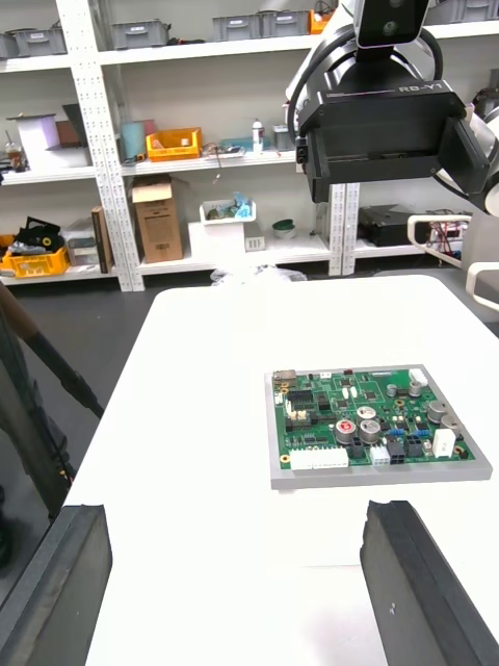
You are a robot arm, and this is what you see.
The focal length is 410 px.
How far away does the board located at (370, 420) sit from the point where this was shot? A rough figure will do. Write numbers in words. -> Thirty-nine centimetres
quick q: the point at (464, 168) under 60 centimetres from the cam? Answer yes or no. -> Yes
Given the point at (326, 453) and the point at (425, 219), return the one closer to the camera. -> The point at (326, 453)
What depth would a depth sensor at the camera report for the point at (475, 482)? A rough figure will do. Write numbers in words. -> Thirty-nine centimetres
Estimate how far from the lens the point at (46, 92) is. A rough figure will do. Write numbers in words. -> Two hundred thirty-eight centimetres
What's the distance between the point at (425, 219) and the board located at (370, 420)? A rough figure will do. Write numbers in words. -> One hundred fifty centimetres
